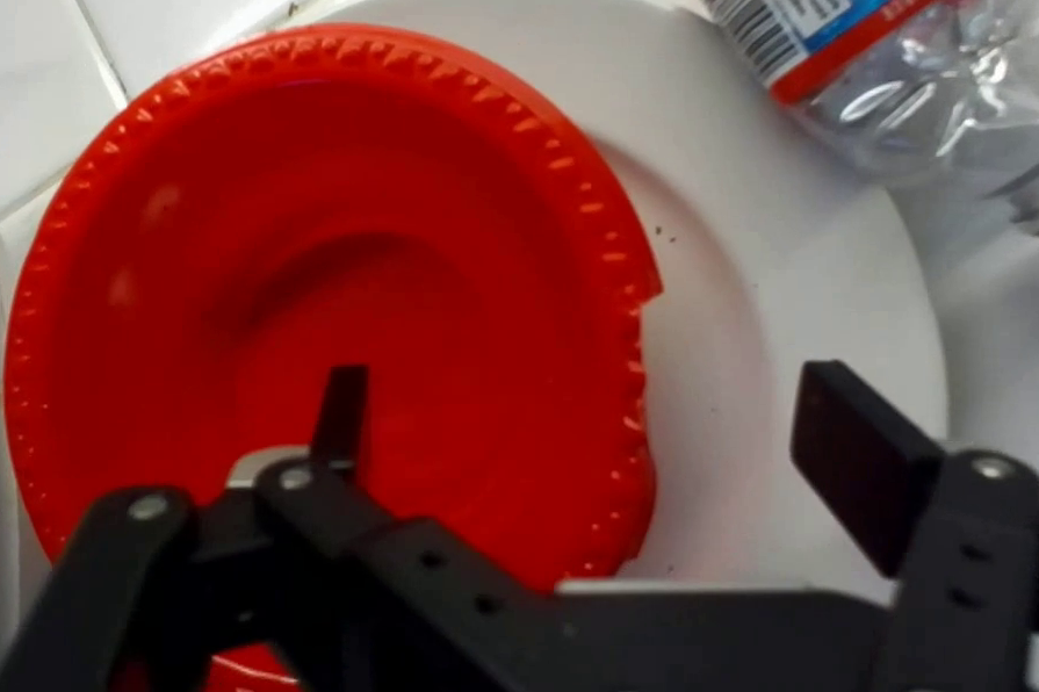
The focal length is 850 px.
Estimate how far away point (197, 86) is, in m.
0.189
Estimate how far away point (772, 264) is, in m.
0.199
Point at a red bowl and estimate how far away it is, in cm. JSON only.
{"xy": [338, 206], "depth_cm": 21.2}
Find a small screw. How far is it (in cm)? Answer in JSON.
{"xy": [148, 507], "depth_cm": 10.9}
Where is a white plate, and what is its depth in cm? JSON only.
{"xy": [787, 264], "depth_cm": 19.8}
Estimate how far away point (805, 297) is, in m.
0.196
